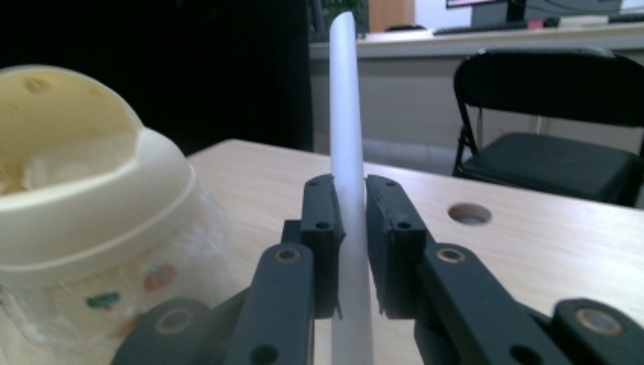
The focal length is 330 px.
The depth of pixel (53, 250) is 7.1in.
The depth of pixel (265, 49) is 51.5in.
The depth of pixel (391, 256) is 2.9in.
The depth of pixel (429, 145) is 63.0in.
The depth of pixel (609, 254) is 12.3in.
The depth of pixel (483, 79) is 34.0in.
